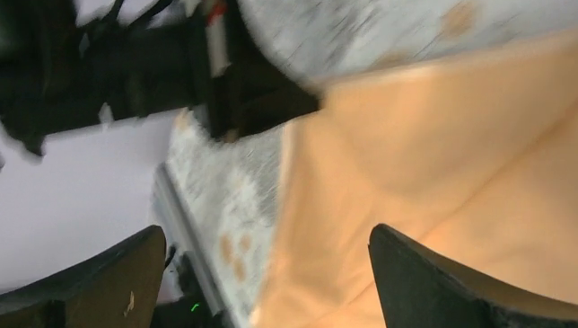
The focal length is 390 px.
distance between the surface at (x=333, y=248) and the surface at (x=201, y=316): 309 mm
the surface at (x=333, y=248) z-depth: 301 mm
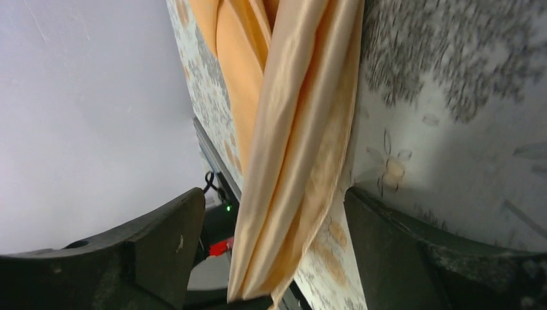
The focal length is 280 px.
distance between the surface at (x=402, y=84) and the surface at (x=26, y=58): 637 mm
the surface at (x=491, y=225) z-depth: 85 mm
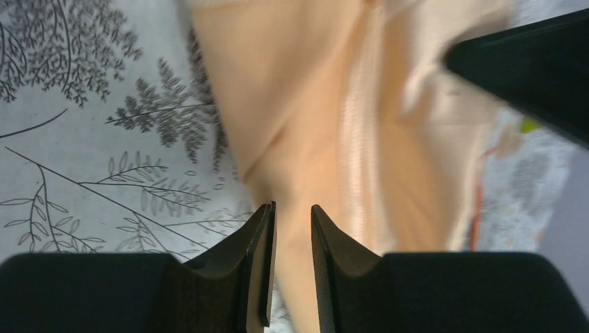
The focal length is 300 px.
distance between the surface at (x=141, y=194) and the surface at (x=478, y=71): 166 mm
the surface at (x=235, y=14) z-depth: 133 mm
